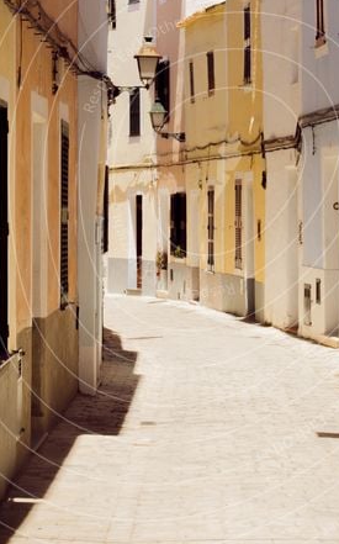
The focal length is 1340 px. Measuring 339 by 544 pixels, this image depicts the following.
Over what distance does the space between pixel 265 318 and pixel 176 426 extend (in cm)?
1206

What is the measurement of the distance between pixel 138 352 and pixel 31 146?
9.28m

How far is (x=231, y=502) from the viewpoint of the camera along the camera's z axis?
9480 millimetres

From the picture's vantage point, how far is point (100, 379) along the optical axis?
1650cm

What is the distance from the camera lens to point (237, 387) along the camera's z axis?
52.4 feet

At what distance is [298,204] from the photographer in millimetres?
22290

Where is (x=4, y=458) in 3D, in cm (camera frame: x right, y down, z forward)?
(-115, 129, 947)

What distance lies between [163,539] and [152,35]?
28.4 m

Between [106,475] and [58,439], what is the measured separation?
5.53 ft

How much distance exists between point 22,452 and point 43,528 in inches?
76.1

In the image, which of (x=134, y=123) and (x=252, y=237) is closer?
(x=252, y=237)

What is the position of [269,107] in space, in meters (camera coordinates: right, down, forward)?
(1.87, -3.07, 24.92)

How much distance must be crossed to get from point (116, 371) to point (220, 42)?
1373 cm

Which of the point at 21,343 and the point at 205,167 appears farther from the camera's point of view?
the point at 205,167

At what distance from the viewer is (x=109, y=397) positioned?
49.5 feet

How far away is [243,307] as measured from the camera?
26.6 meters

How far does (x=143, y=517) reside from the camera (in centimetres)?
900

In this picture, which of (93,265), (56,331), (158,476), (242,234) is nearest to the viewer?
(158,476)

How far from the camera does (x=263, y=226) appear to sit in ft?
82.9

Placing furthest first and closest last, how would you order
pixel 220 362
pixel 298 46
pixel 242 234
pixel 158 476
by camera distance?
pixel 242 234
pixel 298 46
pixel 220 362
pixel 158 476

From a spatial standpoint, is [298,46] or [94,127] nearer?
[94,127]

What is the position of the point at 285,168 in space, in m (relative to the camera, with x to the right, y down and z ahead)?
(2.05, -1.83, 23.67)

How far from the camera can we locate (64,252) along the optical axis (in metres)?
13.8
